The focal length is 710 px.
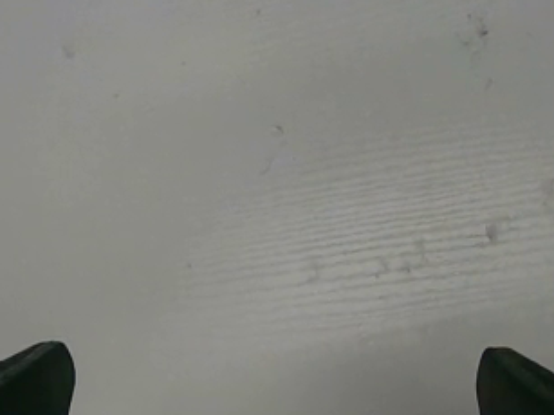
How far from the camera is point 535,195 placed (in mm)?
290

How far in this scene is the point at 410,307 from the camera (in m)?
0.296

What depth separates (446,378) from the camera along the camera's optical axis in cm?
28.9

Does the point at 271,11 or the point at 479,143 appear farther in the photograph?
the point at 271,11

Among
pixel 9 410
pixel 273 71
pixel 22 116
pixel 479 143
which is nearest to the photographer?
pixel 9 410

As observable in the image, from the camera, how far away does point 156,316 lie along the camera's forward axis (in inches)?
12.74

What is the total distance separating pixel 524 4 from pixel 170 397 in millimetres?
230

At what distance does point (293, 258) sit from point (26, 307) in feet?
0.440

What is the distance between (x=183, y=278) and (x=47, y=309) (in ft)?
0.232

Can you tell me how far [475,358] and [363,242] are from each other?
0.068 meters

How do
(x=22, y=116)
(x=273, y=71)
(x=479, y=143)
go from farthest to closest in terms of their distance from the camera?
(x=22, y=116) > (x=273, y=71) > (x=479, y=143)

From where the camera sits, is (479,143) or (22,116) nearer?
(479,143)

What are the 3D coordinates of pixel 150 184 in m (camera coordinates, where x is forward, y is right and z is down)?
(0.333, -0.059, -0.010)

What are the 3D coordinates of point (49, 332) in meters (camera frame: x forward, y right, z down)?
(0.336, -0.109, 0.060)

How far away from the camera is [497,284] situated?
0.948 ft

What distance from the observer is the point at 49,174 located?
1.137 ft

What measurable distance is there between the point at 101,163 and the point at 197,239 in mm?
61

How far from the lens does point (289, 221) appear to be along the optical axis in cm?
31.4

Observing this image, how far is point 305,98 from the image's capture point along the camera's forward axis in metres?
0.320

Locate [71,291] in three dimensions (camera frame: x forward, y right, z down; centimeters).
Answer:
(33.6, -9.8, 4.0)

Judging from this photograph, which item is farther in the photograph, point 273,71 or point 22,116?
point 22,116

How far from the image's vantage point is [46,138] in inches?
13.76

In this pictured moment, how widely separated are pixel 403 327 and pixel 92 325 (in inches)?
5.70
